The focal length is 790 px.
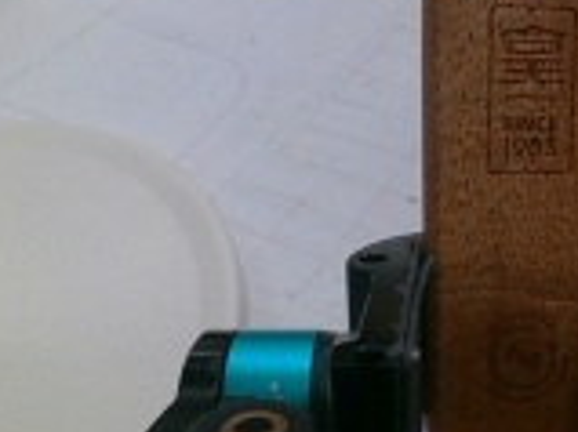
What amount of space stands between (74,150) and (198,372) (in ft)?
0.794

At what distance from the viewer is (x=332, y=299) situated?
0.258m

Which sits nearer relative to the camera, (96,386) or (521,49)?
(521,49)

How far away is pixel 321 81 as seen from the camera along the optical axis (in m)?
0.345

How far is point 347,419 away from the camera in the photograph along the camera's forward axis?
0.073 m

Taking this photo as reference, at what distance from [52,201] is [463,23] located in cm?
23.0

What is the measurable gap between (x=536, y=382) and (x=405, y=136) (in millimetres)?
226

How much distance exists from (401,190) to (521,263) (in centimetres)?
20.0

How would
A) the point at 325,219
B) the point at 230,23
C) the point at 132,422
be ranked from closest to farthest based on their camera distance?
the point at 132,422 → the point at 325,219 → the point at 230,23

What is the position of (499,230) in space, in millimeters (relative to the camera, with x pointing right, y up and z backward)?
(25, -2, -90)

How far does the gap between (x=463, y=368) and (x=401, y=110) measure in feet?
0.784

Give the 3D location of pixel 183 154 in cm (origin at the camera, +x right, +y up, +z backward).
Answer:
(-3.9, 2.4, -32.3)

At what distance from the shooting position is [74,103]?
356 mm

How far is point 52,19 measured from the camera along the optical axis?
409 millimetres

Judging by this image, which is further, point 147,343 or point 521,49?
point 147,343

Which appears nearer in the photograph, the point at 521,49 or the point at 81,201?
the point at 521,49

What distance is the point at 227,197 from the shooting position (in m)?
0.301

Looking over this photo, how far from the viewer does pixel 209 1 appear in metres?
0.404

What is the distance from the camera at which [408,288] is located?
0.086 meters

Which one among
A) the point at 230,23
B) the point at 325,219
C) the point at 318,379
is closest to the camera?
the point at 318,379

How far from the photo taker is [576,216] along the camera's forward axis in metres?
0.089

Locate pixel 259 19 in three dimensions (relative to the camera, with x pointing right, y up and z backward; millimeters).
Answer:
(-12, 92, -386)

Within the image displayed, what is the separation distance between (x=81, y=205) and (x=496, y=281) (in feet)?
0.728
